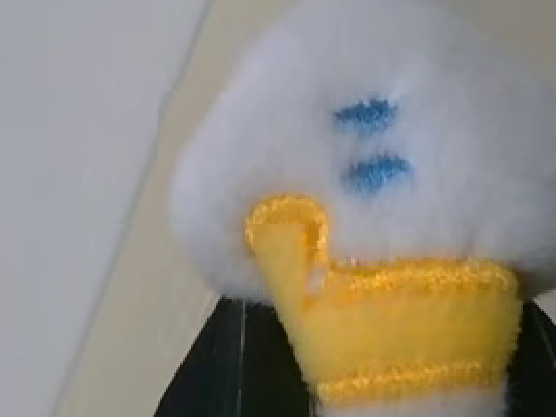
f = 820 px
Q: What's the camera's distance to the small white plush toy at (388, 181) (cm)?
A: 6.6 cm
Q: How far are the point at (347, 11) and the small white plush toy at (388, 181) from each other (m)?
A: 0.018 m
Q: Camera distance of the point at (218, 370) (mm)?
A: 68 mm
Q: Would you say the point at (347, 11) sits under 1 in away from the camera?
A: no
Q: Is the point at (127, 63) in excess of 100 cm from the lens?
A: no
